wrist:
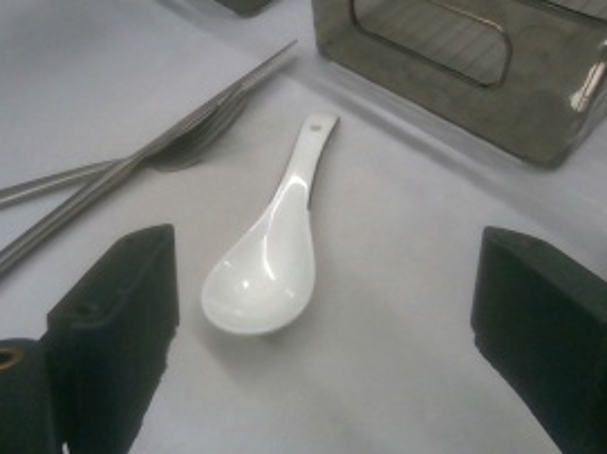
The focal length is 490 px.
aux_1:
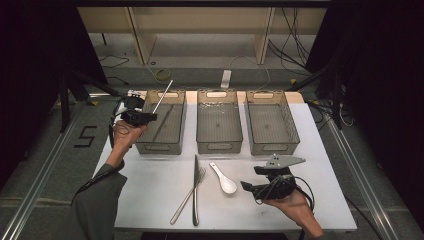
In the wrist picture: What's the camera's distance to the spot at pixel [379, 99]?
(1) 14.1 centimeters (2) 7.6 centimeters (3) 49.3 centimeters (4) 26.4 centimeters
4
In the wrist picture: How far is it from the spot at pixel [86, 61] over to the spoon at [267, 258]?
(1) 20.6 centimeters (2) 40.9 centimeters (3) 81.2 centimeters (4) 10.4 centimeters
1
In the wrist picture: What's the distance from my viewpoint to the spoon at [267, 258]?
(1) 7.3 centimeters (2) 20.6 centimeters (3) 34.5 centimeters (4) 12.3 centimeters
2
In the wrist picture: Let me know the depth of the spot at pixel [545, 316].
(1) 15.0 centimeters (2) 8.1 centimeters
2
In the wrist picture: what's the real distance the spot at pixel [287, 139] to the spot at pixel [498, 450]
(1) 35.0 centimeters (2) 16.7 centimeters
2
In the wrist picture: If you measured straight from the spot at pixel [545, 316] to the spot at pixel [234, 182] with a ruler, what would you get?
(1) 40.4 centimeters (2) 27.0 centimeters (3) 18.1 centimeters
3
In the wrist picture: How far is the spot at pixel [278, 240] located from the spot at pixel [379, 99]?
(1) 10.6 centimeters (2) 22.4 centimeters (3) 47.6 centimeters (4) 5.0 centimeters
1
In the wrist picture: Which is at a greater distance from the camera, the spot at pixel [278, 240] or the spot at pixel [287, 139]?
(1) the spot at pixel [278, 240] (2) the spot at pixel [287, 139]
2
